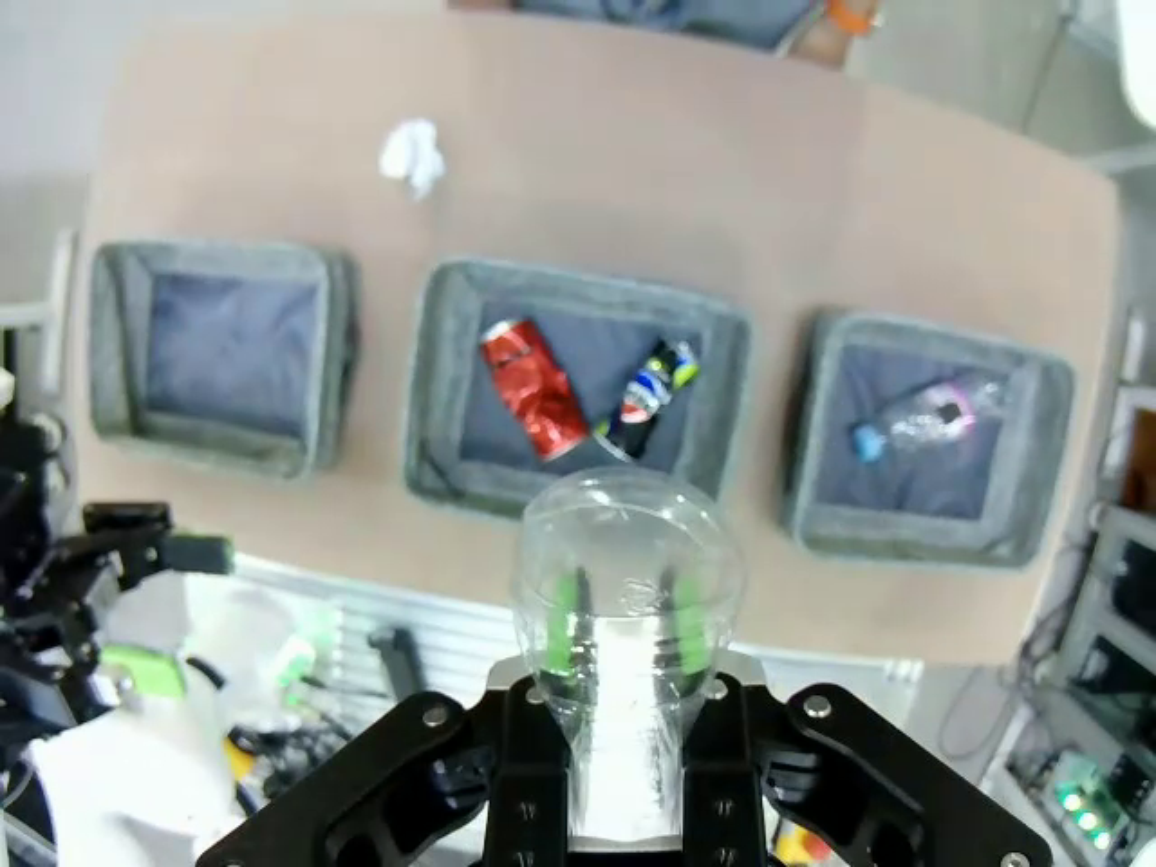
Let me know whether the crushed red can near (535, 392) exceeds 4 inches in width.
No

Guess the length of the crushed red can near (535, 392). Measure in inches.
5.1 inches

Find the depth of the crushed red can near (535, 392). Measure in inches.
22.9 inches

